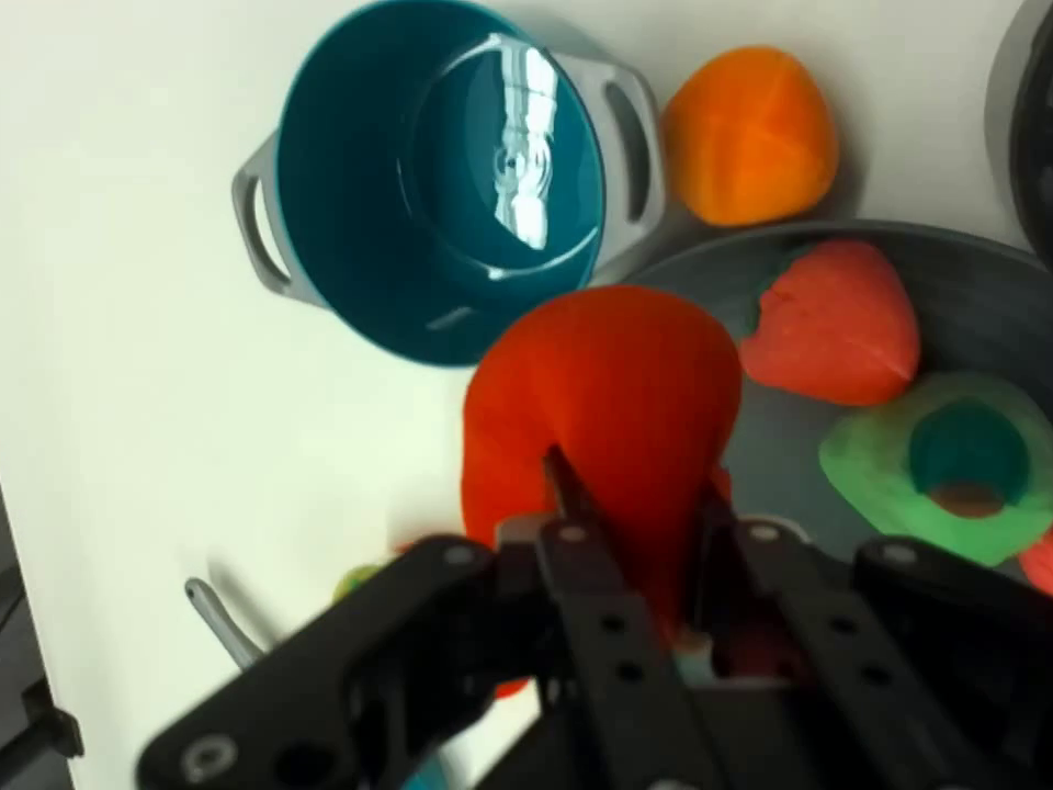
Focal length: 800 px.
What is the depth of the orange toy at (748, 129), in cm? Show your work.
Physical span ≈ 5.4 cm
Opposite edges: (735, 50), (764, 222)
Apparent span = √((764 − 735)² + (222 − 50)²) = 174 px
Depth = focal length × physical span ÷ apparent span = 800 × 5.4 ÷ 174 = 24.8 cm
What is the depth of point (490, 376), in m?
0.179
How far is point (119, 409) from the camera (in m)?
0.473
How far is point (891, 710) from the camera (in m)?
0.082
